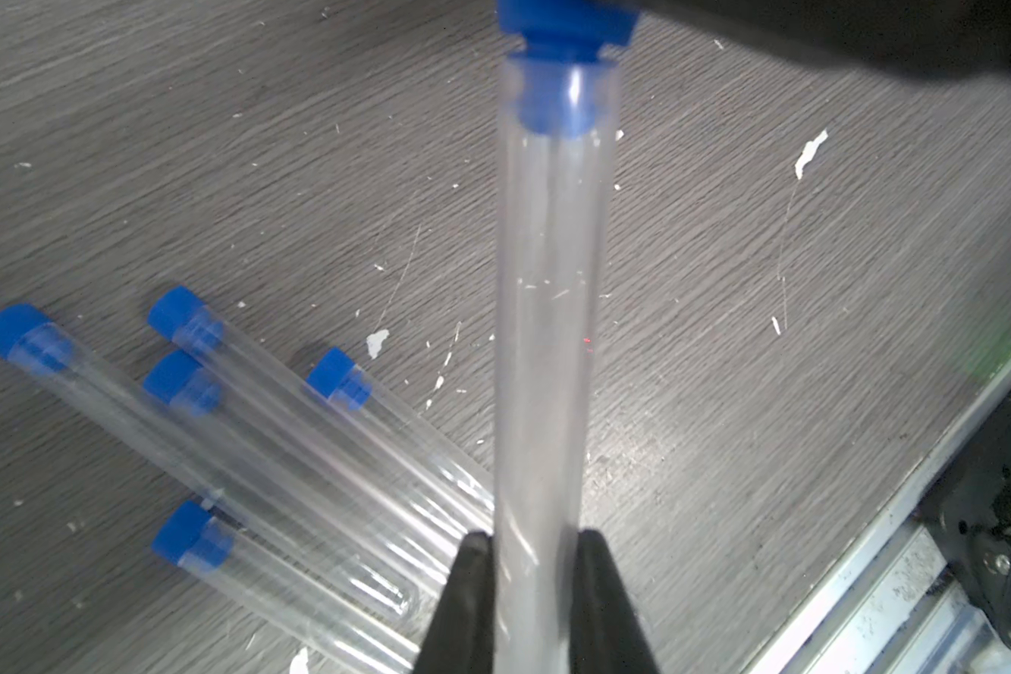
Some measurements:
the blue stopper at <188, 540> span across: 0.02 m.
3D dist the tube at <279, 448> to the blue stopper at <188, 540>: 0.04 m.
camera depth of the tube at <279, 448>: 0.18 m.
